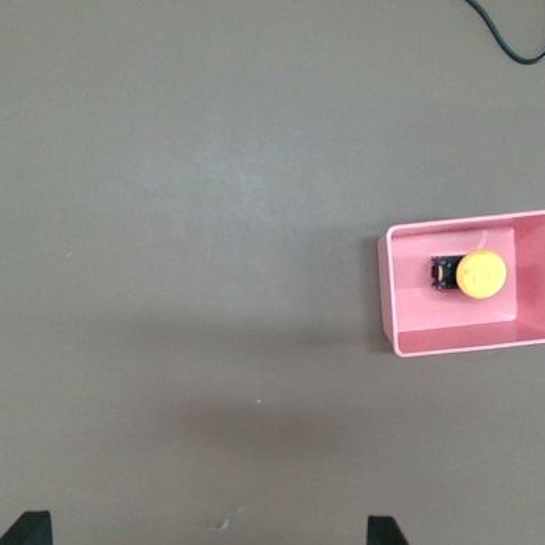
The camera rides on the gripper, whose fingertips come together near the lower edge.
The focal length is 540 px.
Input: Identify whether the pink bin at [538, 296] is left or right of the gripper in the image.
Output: right
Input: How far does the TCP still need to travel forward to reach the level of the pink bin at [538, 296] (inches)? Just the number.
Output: 12.5
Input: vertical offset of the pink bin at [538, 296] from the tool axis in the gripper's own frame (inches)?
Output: up: 2.2
